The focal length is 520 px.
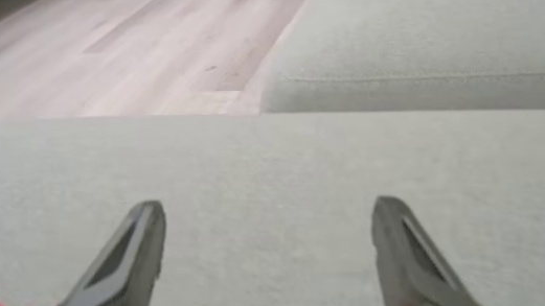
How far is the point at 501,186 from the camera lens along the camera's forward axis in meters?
0.292

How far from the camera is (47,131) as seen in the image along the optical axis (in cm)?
47.8

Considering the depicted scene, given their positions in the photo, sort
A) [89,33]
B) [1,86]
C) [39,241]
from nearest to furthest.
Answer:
1. [39,241]
2. [1,86]
3. [89,33]

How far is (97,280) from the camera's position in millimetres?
87

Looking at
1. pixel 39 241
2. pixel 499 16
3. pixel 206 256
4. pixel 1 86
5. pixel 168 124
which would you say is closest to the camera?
pixel 206 256

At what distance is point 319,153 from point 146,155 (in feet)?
0.442

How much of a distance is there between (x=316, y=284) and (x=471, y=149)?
151mm

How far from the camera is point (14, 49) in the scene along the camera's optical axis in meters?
2.004

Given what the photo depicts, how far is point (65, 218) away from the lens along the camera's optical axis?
335 mm

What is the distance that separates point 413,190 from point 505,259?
0.069 metres

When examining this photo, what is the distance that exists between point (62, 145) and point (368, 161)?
0.266m

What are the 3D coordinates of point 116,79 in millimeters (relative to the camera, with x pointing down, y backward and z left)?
(-220, -1553, 471)

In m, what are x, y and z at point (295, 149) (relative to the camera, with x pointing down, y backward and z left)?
(-0.002, -0.367, -0.016)

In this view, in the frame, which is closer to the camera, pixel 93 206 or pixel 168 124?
pixel 93 206

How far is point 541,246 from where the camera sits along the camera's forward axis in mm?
248

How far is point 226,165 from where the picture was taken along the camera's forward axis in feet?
1.175

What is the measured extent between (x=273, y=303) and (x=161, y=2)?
6.873 ft

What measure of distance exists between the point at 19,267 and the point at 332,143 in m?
0.217

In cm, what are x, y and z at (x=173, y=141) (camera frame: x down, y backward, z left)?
(-0.9, -41.0, 8.0)

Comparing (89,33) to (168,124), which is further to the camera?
(89,33)

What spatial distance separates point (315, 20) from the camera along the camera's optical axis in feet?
2.166

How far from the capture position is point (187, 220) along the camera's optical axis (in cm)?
30.9

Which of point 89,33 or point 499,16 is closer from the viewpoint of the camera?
point 499,16
